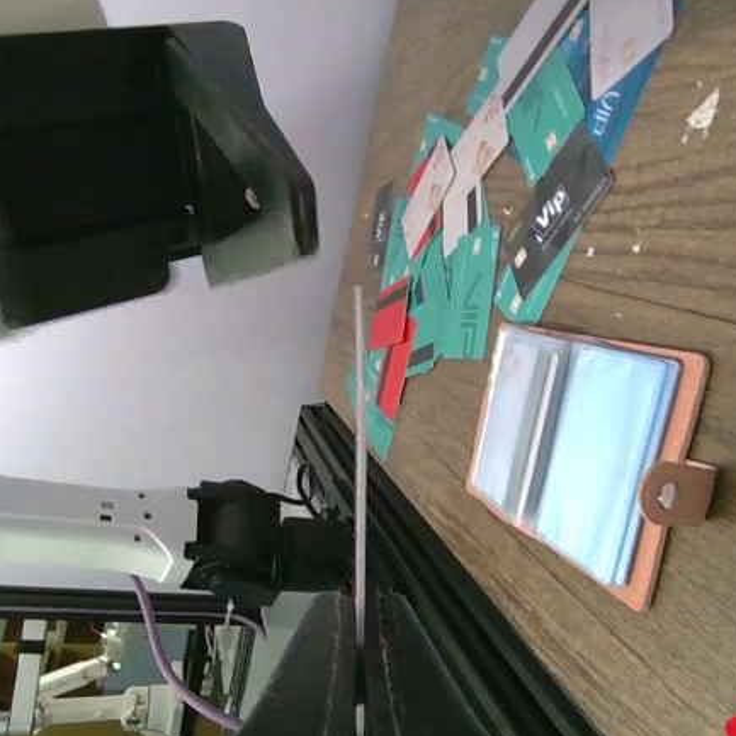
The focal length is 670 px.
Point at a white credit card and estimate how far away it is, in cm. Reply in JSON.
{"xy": [425, 199], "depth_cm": 53.3}
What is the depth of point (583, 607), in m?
0.301
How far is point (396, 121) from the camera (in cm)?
64.2
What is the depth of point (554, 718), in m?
0.309
